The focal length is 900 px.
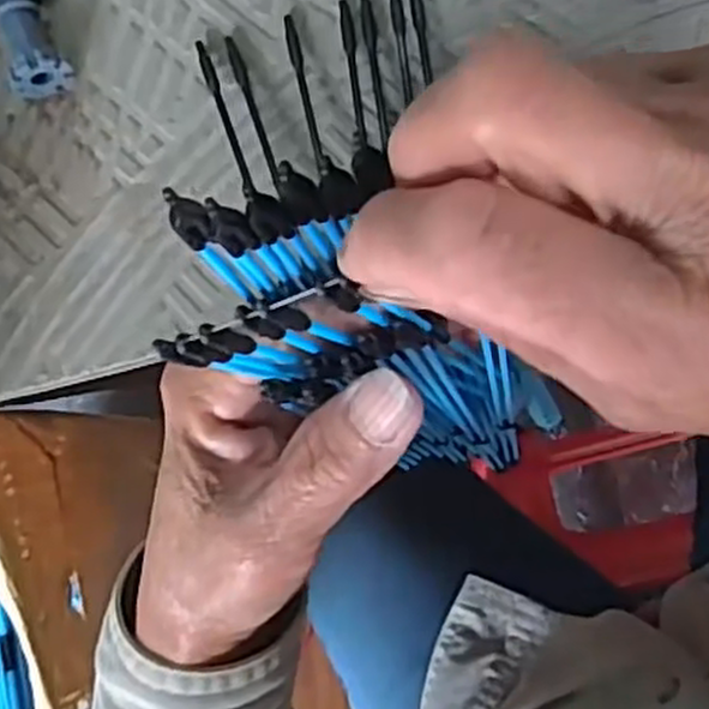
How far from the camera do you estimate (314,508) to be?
0.213 meters

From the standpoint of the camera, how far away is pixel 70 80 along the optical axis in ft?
1.112

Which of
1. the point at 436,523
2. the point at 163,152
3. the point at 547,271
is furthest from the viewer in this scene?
the point at 436,523

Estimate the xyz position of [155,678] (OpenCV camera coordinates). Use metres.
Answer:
(-0.052, 0.085, 0.259)

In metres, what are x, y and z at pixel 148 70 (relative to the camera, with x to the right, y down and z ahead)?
(-0.076, -0.106, 0.334)

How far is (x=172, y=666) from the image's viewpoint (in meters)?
0.258

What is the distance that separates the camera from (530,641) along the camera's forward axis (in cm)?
51.0

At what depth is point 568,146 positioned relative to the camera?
128mm

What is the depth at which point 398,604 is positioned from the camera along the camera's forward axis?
538mm

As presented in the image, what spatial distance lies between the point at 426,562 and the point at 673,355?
0.418m

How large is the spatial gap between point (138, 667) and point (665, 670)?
237mm

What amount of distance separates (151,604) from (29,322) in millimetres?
135

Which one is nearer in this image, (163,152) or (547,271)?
(547,271)

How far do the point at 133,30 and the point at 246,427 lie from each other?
0.178 m

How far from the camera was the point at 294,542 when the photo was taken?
0.713 feet

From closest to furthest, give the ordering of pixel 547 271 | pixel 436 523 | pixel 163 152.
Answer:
pixel 547 271 → pixel 163 152 → pixel 436 523

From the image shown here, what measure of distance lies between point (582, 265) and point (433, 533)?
41.6cm

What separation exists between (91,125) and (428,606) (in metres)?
0.327

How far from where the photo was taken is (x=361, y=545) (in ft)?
1.832

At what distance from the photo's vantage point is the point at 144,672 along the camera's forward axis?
0.854 ft

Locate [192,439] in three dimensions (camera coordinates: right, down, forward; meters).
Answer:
(-0.039, 0.020, 0.235)
